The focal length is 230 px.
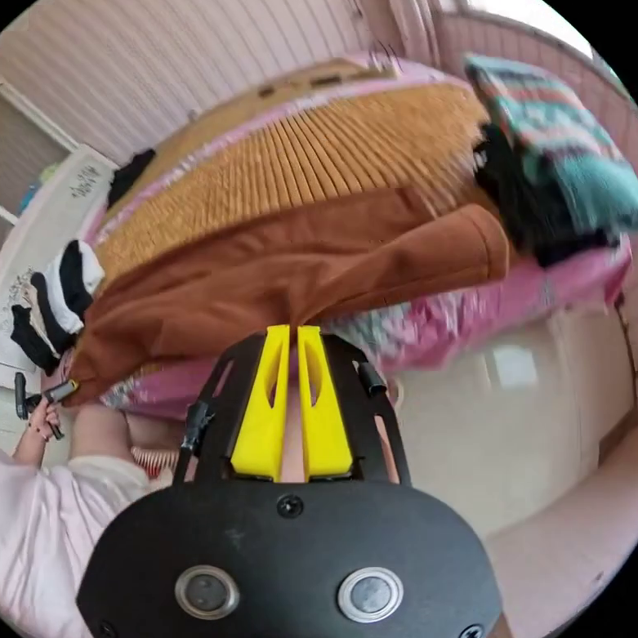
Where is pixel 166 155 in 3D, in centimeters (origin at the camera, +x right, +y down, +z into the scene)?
(-95.0, -108.3, 105.3)

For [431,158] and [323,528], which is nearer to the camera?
[323,528]

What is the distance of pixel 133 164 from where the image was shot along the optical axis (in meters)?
1.14

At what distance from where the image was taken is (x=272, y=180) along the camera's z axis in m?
0.53

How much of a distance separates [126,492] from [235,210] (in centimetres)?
69.0

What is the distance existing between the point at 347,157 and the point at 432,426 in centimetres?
86.6

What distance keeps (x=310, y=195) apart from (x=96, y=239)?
4.741 ft

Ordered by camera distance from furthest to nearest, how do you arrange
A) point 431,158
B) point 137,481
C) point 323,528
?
point 431,158 → point 137,481 → point 323,528

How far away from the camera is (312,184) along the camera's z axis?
1.571 ft

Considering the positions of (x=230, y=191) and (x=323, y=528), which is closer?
(x=323, y=528)

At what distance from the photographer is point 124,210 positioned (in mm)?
919

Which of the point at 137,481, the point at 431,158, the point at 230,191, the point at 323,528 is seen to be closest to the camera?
the point at 323,528

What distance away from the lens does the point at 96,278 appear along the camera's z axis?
61.6 cm

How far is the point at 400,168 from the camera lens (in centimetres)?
42.3

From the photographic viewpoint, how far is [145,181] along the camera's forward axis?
982 mm

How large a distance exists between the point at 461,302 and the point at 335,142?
52.8 centimetres

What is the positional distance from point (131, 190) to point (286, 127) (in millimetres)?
1183

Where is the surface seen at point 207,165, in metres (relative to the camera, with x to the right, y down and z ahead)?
(-0.421, -0.617, 0.724)

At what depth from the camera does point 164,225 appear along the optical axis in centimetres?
64.2

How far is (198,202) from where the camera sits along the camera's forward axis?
62.1 cm

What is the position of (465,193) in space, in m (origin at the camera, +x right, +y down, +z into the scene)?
(0.287, -0.239, 0.358)

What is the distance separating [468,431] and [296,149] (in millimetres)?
1072

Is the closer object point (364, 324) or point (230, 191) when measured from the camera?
point (364, 324)
